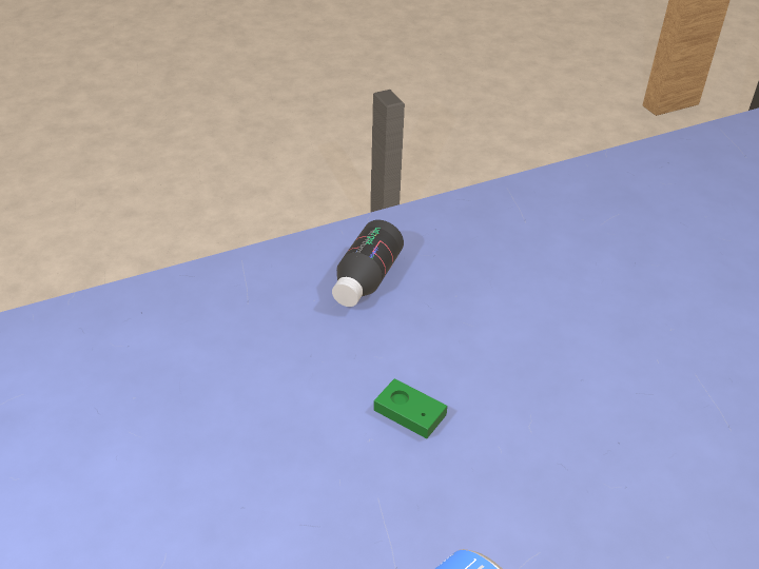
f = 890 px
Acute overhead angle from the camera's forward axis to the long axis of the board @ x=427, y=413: 57 degrees
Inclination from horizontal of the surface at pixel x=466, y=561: 30 degrees
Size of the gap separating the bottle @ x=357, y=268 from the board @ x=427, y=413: 10.8 cm
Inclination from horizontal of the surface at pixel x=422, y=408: 1 degree
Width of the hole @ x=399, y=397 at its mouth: 1.8 cm
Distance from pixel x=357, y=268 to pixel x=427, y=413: 18.8 cm
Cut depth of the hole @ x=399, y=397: 0.5 cm
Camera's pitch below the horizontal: 41 degrees
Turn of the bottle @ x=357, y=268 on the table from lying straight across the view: 68 degrees
